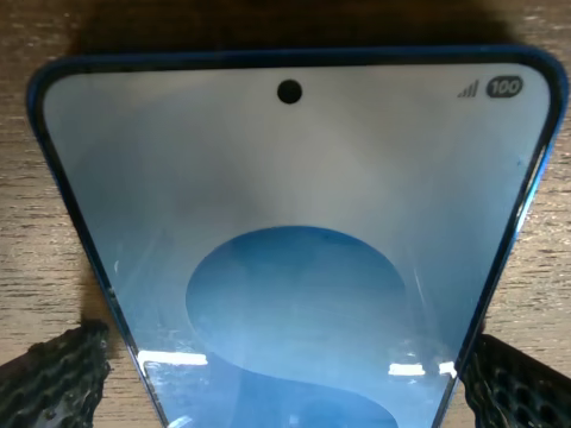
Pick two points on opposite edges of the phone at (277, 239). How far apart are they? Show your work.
Actual span ≈ 8.2 cm
Edges: (82, 243), (515, 235)
Apparent span = √((515 − 82)² + (243 − 235)²) = 433 px
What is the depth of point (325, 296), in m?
0.080
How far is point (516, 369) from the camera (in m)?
0.078
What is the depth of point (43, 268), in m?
0.089
